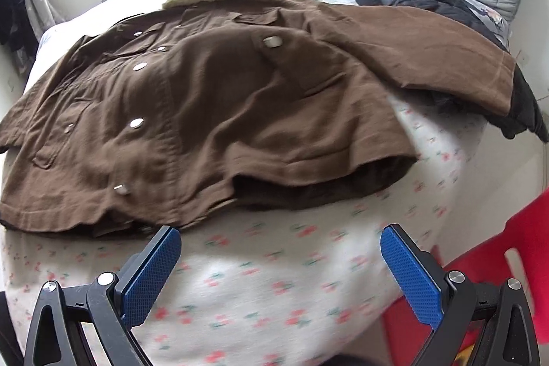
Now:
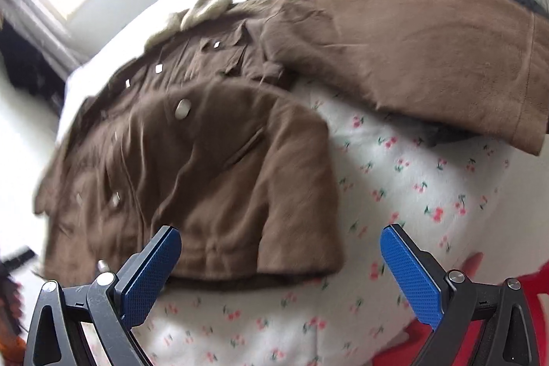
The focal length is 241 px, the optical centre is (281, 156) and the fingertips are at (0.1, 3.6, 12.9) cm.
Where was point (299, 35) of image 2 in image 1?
[340, 29]
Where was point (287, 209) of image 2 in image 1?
[382, 117]
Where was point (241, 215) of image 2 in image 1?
[330, 127]
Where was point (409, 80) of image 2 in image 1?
[430, 70]
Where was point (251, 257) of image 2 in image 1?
[342, 159]
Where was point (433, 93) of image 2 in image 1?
[446, 78]
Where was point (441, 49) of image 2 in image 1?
[450, 57]
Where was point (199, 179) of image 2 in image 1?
[279, 101]
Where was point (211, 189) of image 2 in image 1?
[292, 109]
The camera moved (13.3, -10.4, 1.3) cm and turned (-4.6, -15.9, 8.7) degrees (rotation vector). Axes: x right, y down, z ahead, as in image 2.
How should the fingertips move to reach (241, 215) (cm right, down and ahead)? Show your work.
Same point in image 1: (330, 127)
Lens distortion: small
With the camera's turn undone = (330, 127) rotated by (4.6, 15.9, -8.7) degrees = (400, 90)
Disparity in x = 400 − 241 = 159 px
Pixels from centre = 400 − 281 = 119 px
Depth = (focal length × move right − pixels from centre × move ahead) ÷ disparity = (241 × 13.3 − 119 × 1.3) ÷ 159 = (3205.3 − 154.7) ÷ 159 = 3050.6 ÷ 159 = 19.2 cm
Right of the camera ≈ -3.3 cm
Down from the camera ≈ 4.8 cm
Offset = (right, down, depth) − fingertips = (-3.3, 4.8, 19.2) − (0.1, 3.6, 12.9) = (-3.4, 1.2, 6.3) cm
Is that point where the fingertips would close? no
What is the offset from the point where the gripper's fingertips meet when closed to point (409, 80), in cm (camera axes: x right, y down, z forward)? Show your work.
Same point in image 1: (430, 70)
Lens distortion: too large to triangulate
Depth ≈ 18.4 cm
Right of the camera ≈ 11.3 cm
Down from the camera ≈ -6.8 cm
Offset = (right, down, depth) − fingertips = (11.3, -6.8, 18.4) − (0.1, 3.6, 12.9) = (11.2, -10.4, 5.5) cm
Is that point where the fingertips would close? no
